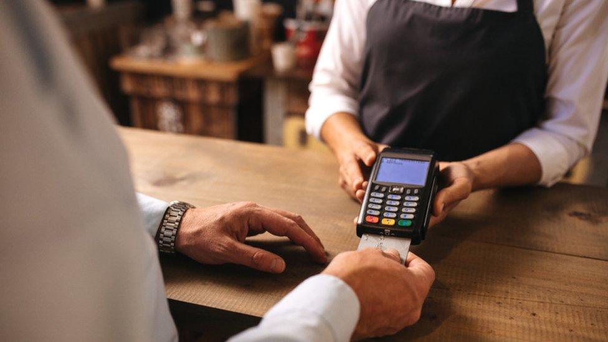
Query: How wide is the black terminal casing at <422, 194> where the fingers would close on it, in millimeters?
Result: 84 mm
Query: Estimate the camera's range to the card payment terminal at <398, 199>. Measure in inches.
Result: 39.7 in
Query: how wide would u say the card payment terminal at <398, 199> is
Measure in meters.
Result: 0.084 m
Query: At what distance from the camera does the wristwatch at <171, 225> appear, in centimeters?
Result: 99.7 cm
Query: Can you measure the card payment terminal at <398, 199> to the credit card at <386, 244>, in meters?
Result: 0.066 m
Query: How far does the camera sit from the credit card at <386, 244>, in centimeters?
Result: 97.2 cm
